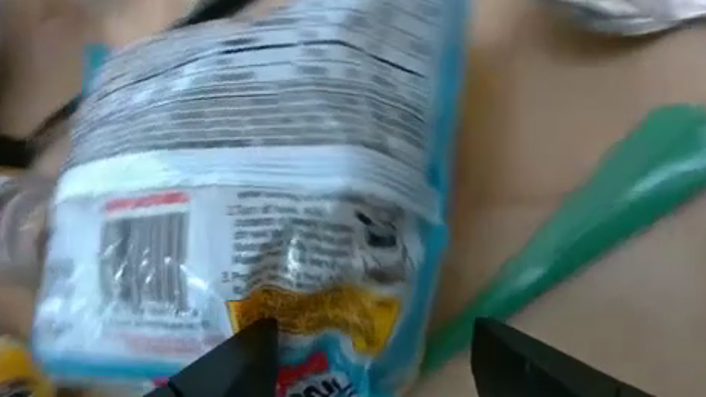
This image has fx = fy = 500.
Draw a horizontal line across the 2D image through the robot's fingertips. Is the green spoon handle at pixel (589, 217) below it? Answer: no
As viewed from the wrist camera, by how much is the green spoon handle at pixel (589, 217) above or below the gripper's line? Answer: 2.3 cm up
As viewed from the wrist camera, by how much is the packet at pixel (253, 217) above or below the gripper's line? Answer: 2.8 cm up
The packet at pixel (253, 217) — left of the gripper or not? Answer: yes
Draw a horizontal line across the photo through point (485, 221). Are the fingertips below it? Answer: yes
